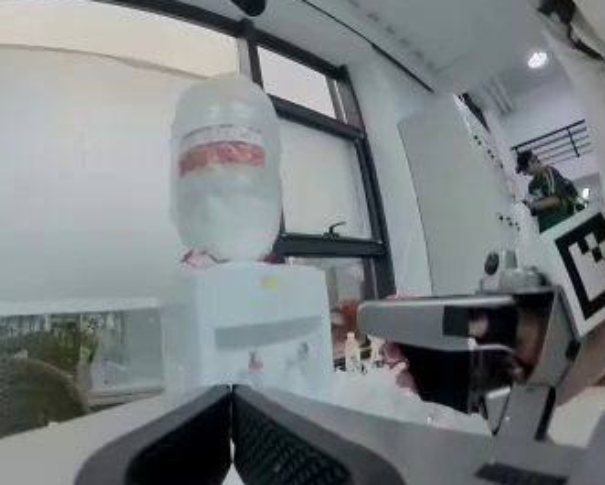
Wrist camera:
Operator: Which has more distance from the camera: the point at [209, 237] or the point at [216, 6]?
Robot: The more distant is the point at [216, 6].
Operator: Which has more distance from the camera: the point at [450, 121] or the point at [95, 284]?
Robot: The more distant is the point at [450, 121].
Operator: Which has more distance from the camera: the point at [92, 167] or the point at [247, 222]?
Robot: The more distant is the point at [92, 167].
Operator: Give me the depth of the point at [340, 240]. Round it.
Robot: Roughly 64 inches.
